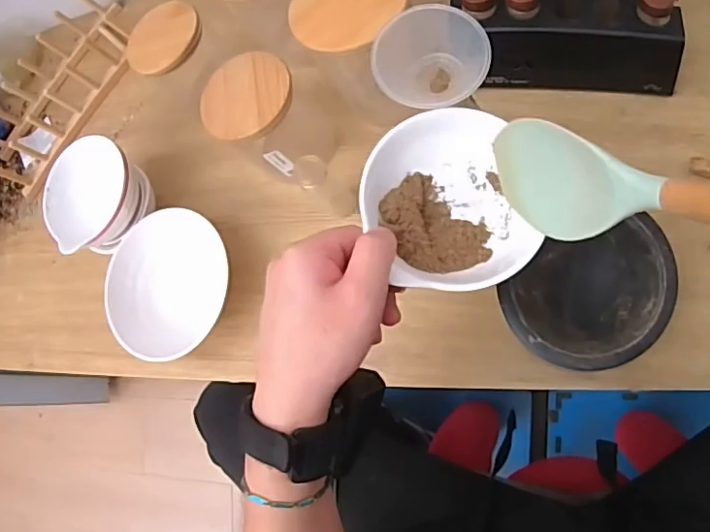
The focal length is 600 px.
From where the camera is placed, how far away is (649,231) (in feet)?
1.334

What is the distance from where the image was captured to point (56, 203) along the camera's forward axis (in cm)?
57.2

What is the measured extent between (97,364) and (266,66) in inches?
15.16

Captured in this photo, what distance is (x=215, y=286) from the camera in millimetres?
534

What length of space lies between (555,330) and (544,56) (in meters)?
0.253

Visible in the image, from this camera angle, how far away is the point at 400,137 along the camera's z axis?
1.176 ft

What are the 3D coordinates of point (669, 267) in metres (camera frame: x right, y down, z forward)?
(0.230, -0.004, 0.397)

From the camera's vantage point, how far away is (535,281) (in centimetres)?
47.2

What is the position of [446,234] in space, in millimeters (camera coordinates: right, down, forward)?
(56, -20, 367)

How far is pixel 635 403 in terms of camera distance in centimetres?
98.6

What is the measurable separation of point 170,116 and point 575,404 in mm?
839

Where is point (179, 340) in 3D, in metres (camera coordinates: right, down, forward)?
(-0.166, 0.067, 0.545)

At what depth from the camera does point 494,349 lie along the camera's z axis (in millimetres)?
526

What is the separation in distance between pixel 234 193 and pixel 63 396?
4.305ft

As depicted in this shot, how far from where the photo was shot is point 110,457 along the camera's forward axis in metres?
1.550

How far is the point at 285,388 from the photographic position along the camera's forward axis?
0.313 metres
